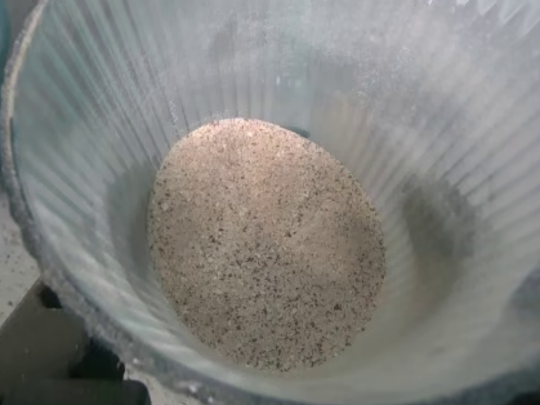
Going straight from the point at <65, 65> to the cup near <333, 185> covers 8.8 centimeters.
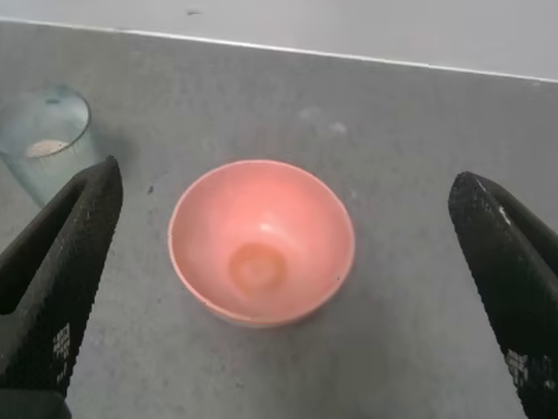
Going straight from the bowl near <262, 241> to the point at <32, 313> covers 36.2 centimeters.
